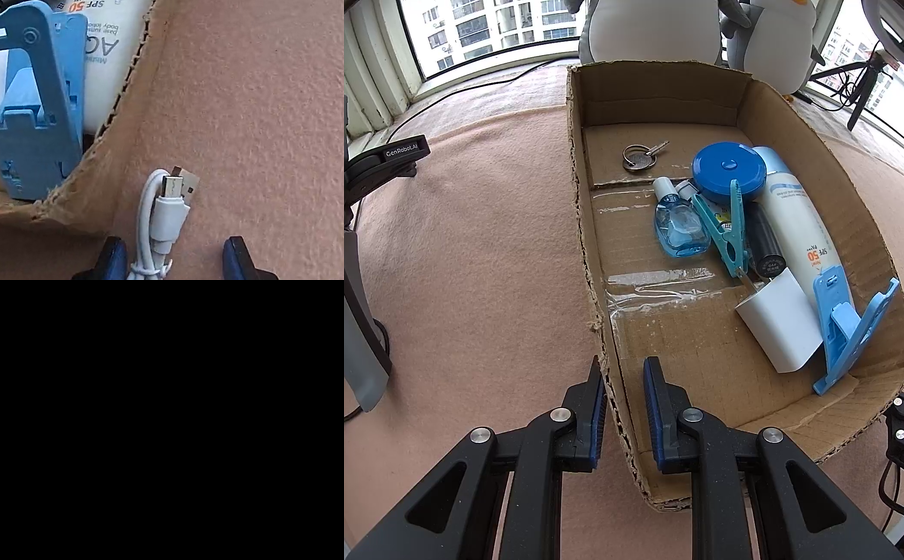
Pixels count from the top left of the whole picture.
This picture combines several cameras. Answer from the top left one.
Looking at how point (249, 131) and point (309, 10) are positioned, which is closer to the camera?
point (249, 131)

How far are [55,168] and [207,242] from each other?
0.220 feet

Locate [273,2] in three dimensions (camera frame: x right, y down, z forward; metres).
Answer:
(0.059, -0.082, 0.167)

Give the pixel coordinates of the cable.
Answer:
(153, 270)

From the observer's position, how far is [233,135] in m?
0.140

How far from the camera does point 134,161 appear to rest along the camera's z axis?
0.137m

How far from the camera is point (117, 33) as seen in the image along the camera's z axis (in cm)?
12.0

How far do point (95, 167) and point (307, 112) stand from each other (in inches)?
4.36

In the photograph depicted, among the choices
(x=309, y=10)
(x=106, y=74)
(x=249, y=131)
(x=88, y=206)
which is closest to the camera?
(x=88, y=206)

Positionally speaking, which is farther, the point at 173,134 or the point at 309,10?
the point at 309,10

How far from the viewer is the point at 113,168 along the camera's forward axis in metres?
0.093

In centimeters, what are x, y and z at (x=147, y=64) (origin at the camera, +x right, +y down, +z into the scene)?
(-0.8, -2.3, 9.5)

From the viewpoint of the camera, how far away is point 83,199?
7.7cm

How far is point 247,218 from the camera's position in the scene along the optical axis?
0.128 m

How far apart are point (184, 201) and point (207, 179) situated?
0.016 meters

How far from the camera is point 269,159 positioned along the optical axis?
0.136 metres

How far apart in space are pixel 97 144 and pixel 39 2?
0.137ft

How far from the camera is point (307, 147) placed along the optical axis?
0.138m
